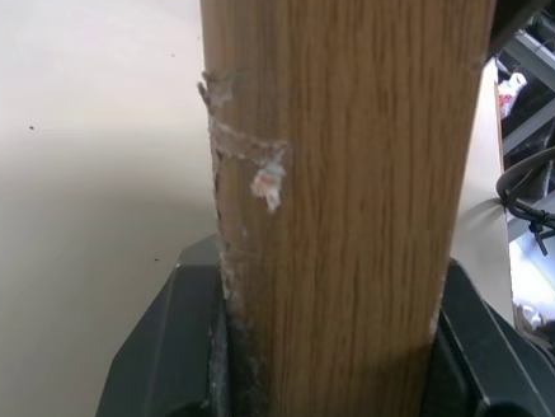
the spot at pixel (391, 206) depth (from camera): 2in
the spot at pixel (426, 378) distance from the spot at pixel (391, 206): 1in
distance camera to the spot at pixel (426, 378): 3in
